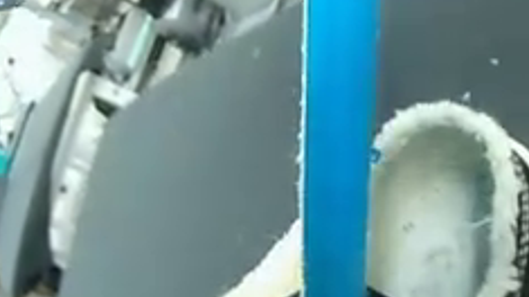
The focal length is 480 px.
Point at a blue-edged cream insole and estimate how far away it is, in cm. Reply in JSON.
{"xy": [334, 88], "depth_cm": 7.1}
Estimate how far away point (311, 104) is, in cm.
7.2
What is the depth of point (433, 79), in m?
0.203
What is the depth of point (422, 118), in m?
0.133
